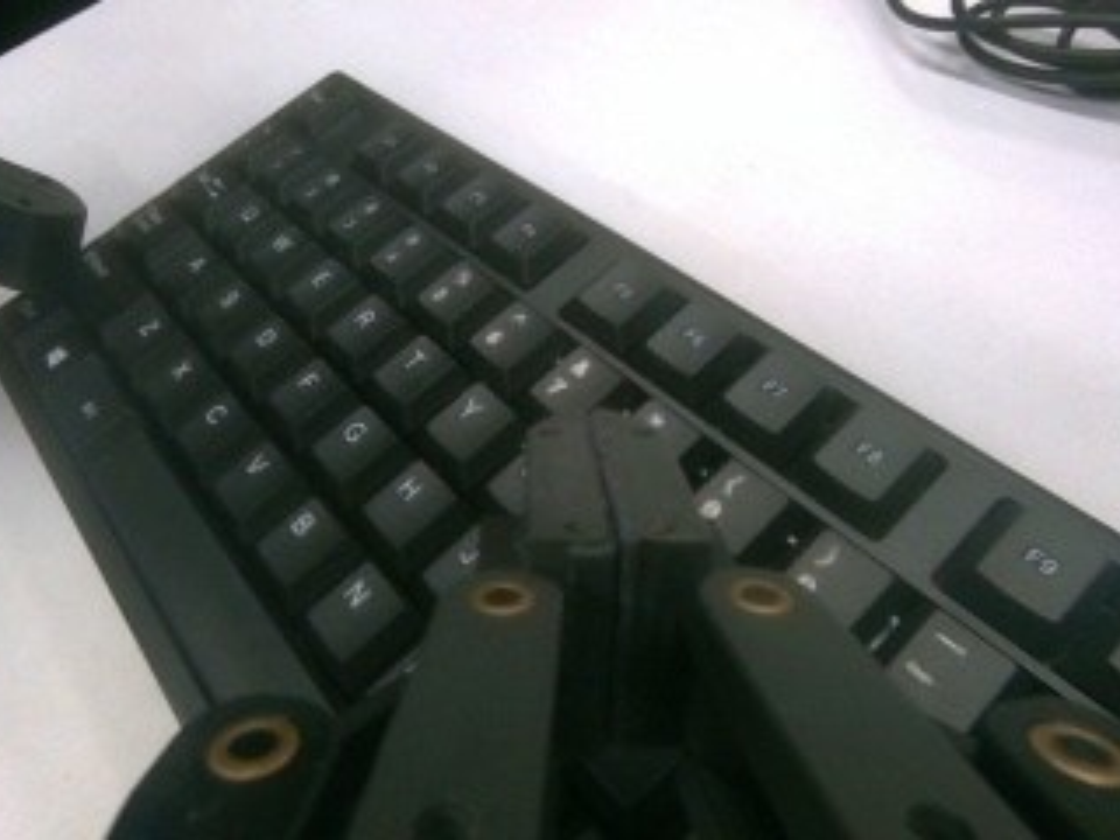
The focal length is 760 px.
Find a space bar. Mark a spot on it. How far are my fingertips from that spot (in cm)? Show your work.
Where the fingertips would meet: pixel (580, 464), depth ≈ 11.2 cm
Space bar: pixel (236, 652), depth ≈ 13.3 cm
Forward = object depth - fingertip depth = 13.3 - 11.2 = 2.1 cm
Right of the fingertips ≈ -5.8 cm
Down from the fingertips ≈ 3.4 cm
Straight-line distance = sqrt(forward^2 + right^2 + down^2) = sqrt(2.1^2 + (-5.8)^2 + 3.4^2) = 7.0 cm
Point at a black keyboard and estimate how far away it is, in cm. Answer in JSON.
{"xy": [302, 355], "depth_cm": 16.7}
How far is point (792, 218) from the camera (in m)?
0.187
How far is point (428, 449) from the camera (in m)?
0.148
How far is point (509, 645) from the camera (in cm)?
6.2
